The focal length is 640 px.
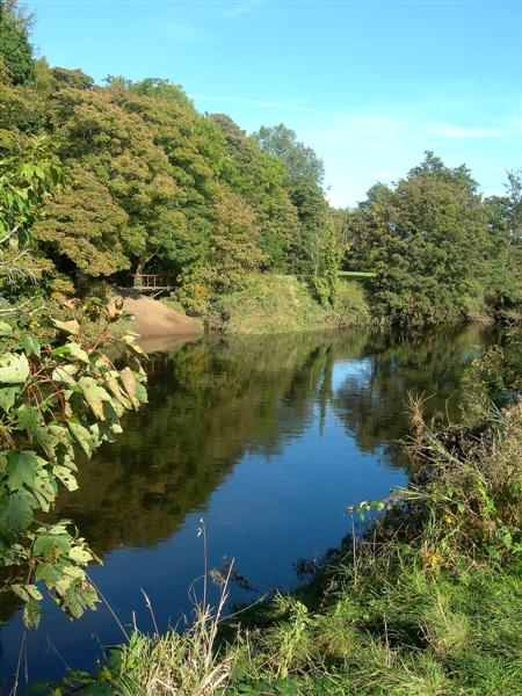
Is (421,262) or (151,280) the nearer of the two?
(151,280)

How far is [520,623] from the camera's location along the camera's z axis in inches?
170

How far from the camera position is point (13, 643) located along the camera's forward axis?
27.1 feet

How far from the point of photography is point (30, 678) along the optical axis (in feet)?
24.8

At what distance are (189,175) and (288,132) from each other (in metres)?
45.0

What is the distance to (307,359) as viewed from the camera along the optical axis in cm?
3092

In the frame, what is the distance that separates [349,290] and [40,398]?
4483 centimetres

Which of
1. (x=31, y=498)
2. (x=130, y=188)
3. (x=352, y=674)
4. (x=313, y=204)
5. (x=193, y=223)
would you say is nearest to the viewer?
(x=31, y=498)

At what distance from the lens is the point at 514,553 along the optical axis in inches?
207

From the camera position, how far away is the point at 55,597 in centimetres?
302

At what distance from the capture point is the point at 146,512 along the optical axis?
1218cm

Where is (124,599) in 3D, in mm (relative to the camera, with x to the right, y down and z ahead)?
(-1963, 3616, 9172)

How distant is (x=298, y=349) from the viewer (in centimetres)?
3378

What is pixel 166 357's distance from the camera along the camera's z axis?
28.4 meters

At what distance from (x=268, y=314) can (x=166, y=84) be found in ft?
76.5

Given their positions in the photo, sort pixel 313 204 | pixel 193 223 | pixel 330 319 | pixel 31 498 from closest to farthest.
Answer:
pixel 31 498 < pixel 193 223 < pixel 330 319 < pixel 313 204

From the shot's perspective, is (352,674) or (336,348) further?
(336,348)

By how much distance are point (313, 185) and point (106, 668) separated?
52647 millimetres

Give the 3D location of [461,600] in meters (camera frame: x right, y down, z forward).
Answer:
(1.55, 1.95, 4.93)

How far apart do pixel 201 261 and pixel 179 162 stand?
223 inches

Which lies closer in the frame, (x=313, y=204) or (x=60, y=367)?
(x=60, y=367)

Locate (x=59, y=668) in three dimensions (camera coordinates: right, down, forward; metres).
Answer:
(-2.45, 3.90, 7.75)

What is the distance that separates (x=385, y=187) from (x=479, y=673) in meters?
51.2
